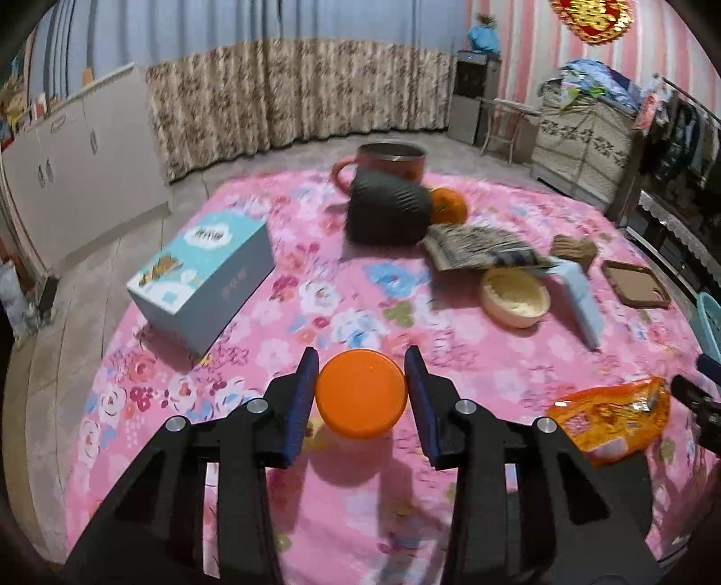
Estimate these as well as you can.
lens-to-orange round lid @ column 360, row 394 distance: 0.10 meters.
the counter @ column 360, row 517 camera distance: 0.10 meters.
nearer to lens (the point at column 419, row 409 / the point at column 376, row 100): The point at column 419, row 409.
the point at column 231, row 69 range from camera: 1.36 meters.
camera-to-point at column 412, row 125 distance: 2.48 meters.
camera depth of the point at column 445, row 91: 2.32 meters.
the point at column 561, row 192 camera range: 1.70 meters.
